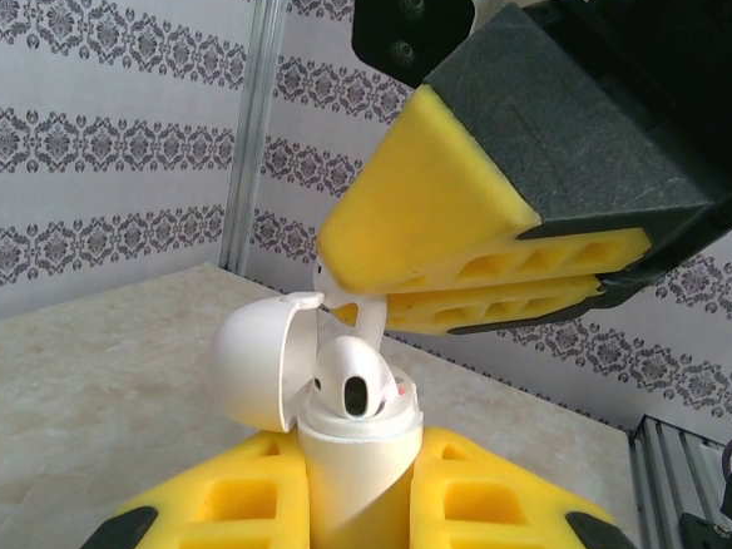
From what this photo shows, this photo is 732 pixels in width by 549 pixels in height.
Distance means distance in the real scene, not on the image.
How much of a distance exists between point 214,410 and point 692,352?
24.11 inches

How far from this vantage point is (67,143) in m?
0.588

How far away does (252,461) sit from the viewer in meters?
0.072

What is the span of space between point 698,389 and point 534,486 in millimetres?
743

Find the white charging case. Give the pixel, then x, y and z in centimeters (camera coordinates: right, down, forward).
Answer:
(350, 499), at (-0.2, 3.4, 7.3)

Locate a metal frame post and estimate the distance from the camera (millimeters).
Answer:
(255, 123), 851 millimeters

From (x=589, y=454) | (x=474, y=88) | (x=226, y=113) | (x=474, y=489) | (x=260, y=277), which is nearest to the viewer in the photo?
(x=474, y=489)

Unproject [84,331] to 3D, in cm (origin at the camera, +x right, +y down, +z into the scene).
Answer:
(-33.7, 6.8, 58.0)

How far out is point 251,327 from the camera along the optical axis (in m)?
0.079

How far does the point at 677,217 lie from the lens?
0.090 m

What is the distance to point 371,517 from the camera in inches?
2.90

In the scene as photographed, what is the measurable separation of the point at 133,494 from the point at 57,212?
0.393 m

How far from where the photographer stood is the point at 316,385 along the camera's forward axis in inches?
3.08

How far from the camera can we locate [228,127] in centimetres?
83.3

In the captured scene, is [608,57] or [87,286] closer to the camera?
[608,57]

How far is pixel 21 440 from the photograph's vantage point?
1.318 feet

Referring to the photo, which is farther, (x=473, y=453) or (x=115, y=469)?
(x=115, y=469)

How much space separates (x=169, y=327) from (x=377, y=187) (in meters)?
0.604

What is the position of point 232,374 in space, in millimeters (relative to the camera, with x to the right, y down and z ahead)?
(-21, 15, 76)
